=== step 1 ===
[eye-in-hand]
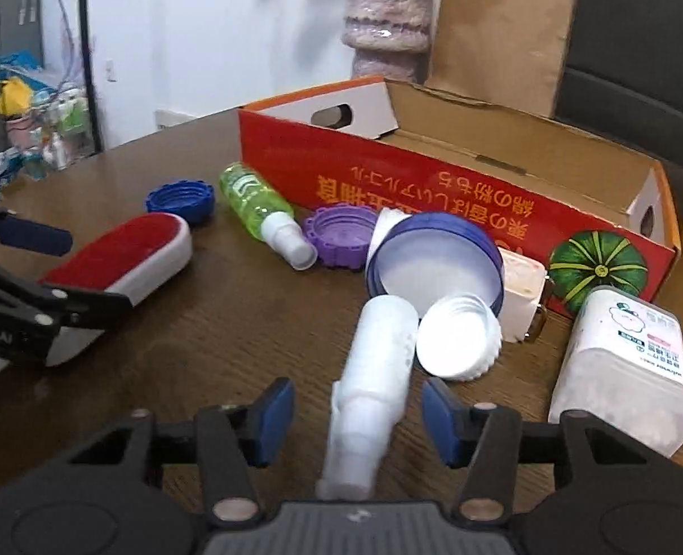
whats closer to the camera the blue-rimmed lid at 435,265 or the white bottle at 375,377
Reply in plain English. The white bottle, I think.
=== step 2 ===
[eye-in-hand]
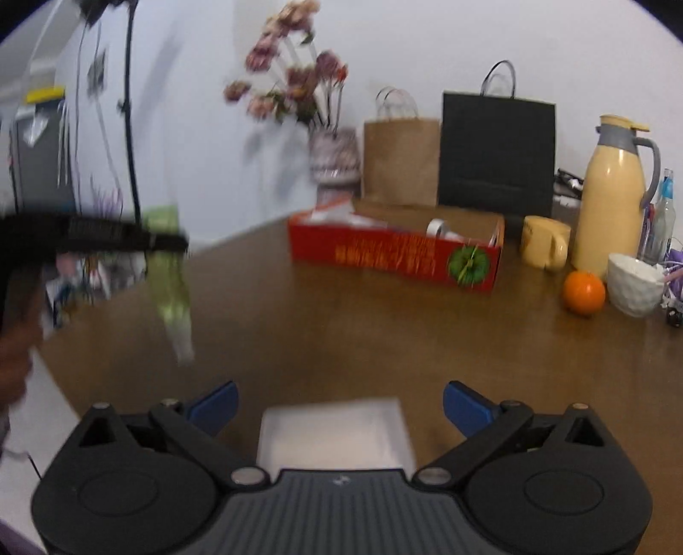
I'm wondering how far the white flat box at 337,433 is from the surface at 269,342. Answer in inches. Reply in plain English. About 5.4 inches.
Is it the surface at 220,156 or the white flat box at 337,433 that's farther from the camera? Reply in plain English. The more distant is the surface at 220,156.
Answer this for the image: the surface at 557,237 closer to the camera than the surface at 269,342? no
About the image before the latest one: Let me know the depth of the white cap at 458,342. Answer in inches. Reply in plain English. It's 7.1 inches away.
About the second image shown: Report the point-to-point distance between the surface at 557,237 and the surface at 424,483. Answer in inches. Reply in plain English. I get 21.5 inches.
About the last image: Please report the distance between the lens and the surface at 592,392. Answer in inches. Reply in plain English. Roughly 8.8 inches.
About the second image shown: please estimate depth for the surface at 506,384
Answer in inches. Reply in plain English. About 9.9 inches from the camera.
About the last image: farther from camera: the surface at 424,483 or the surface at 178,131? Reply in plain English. The surface at 178,131 lies farther out.
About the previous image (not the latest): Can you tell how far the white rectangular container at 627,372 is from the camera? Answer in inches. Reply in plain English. Around 5.8 inches.
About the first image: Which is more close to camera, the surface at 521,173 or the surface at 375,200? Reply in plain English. The surface at 375,200.
